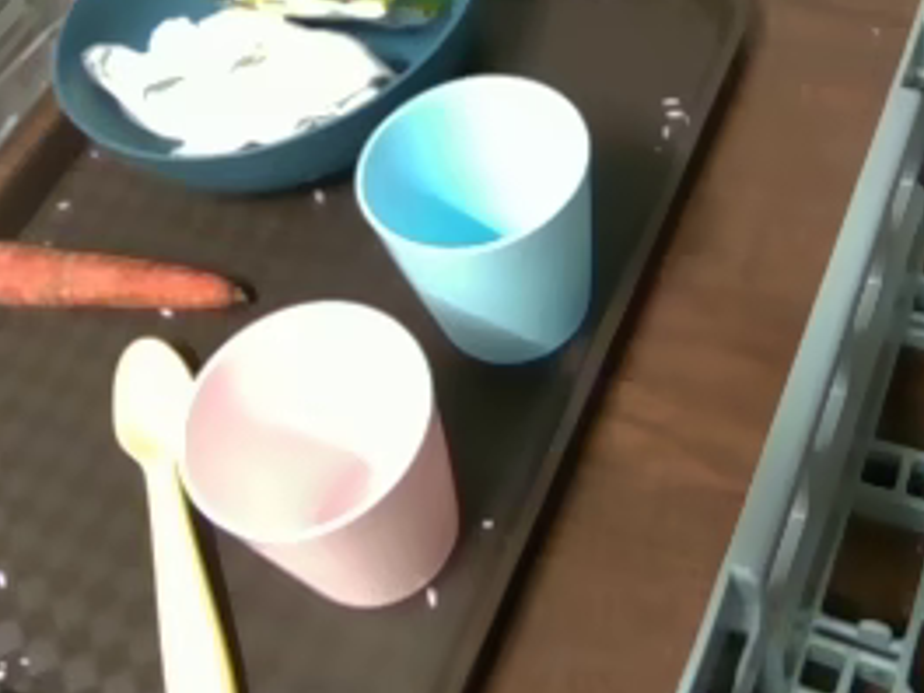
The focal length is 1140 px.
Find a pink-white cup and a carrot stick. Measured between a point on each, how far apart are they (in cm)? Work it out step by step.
Pink-white cup: at (313, 467), depth ≈ 36.9 cm
Carrot stick: at (12, 274), depth ≈ 47.0 cm
Gap in the image plane ≈ 15.2 cm
Depth gap = 47.0 - 36.9 = 10.1 cm
Total distance = √(gap in the image plane² + depth gap²) = √(15.2² + 10.1²) = 18.2 cm
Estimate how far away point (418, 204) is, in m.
0.395
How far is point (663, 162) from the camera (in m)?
0.460
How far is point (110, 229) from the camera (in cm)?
50.9
